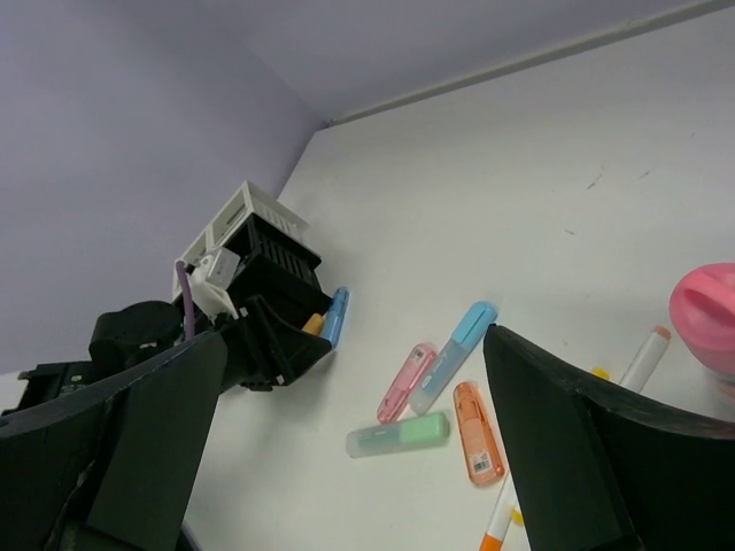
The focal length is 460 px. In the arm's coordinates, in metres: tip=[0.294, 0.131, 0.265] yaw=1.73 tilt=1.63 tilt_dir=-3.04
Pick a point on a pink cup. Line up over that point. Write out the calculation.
Pink cup: at (705, 304)
Where the gripper would land: (613, 512)
Offset right in the image ≈ 0.096 m
Offset up in the image ≈ 0.032 m
Image right, in the arm's axes = (cos(yaw), sin(yaw)) = (cos(1.73), sin(1.73)) = (-0.159, 0.987)
Image up, in the arm's axes = (-sin(yaw), cos(yaw)) = (-0.987, -0.159)
Move = offset right · image right + offset up · image up = 0.096 · (-0.159, 0.987) + 0.032 · (-0.987, -0.159) = (-0.047, 0.090) m
Target = tip + move = (0.294, 0.131) + (-0.047, 0.090) = (0.247, 0.221) m
Length of the move = √((-0.047)² + 0.090²) = 0.102 m
Lined up before moving (within 0.02 m)? 0.102 ≥ 0.02, so no
